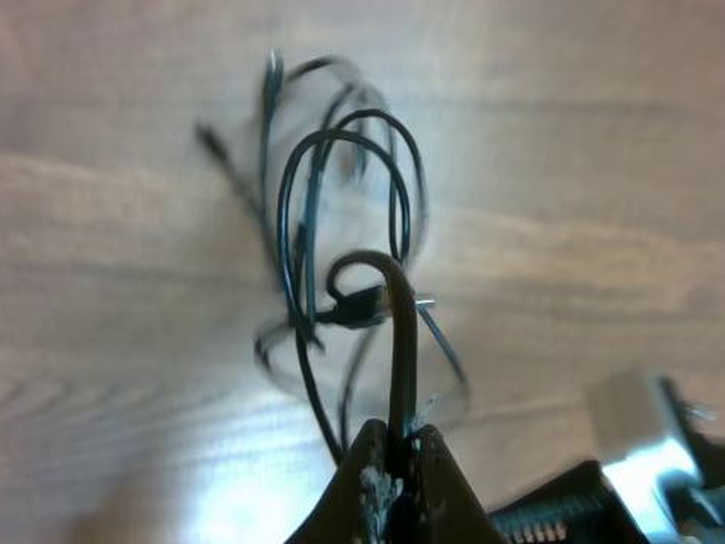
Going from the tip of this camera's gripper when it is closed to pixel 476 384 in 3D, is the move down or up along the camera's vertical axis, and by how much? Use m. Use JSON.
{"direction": "down", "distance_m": 0.068}

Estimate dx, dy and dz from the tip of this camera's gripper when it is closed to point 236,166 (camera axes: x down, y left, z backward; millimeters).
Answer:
(-113, 102, -285)

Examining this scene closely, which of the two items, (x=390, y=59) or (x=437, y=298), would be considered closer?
(x=390, y=59)

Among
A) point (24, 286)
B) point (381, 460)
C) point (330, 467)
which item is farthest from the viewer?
point (330, 467)

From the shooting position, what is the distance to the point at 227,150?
378 mm

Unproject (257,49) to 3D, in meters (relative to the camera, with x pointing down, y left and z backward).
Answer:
(-0.166, 0.077, -0.372)

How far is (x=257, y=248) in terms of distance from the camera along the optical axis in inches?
15.37

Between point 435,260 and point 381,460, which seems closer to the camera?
point 381,460

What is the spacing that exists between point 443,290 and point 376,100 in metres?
0.166

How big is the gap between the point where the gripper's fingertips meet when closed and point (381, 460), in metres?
0.019

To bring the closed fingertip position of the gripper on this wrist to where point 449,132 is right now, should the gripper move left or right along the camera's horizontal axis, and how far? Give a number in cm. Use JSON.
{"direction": "right", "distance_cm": 6.5}

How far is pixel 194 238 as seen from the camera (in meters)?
0.382

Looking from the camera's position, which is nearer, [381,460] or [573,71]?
[381,460]

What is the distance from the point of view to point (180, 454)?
0.401 m

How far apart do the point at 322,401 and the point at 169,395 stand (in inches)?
4.65

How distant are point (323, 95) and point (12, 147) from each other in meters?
0.216

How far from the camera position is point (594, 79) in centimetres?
42.1

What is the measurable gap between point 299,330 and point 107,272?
14.6cm

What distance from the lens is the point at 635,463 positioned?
0.138 metres

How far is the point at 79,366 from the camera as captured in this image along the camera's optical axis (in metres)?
0.380

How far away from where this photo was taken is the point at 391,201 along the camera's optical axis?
40.3 cm

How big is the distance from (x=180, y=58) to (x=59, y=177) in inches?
4.70

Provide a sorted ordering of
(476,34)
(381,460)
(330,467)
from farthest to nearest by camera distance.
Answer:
1. (330,467)
2. (476,34)
3. (381,460)

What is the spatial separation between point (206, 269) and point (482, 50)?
28.5 centimetres

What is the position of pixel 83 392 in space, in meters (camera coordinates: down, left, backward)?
(0.089, 0.206, -0.382)

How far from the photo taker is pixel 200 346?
39.3 cm

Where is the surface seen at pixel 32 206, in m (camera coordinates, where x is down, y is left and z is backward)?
(-0.046, 0.229, -0.361)
